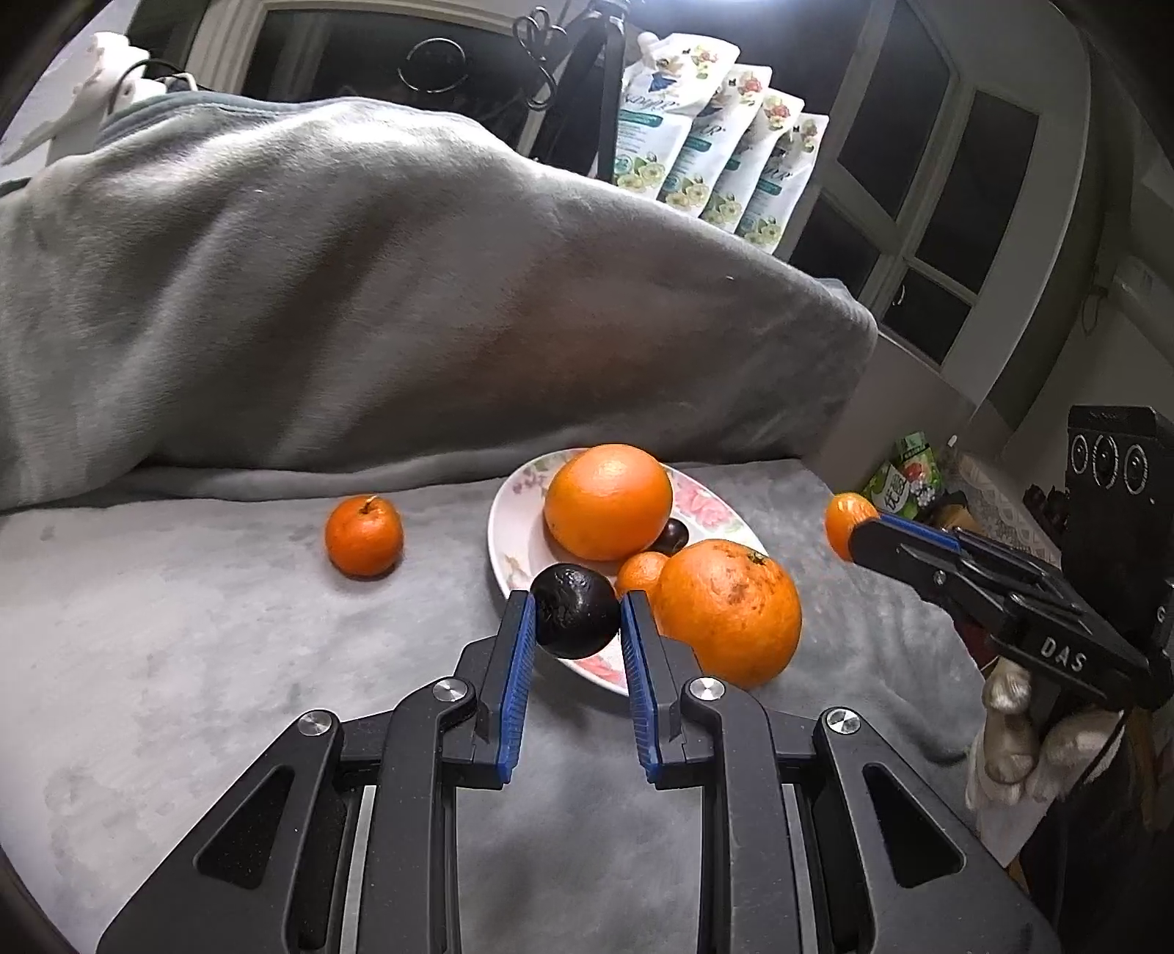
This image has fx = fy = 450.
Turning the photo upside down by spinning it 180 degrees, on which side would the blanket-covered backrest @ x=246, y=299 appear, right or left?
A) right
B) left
A)
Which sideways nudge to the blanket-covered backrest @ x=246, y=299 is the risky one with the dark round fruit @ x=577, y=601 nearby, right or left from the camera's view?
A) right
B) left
A)
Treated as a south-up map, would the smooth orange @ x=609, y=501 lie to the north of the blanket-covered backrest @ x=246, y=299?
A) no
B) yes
B)
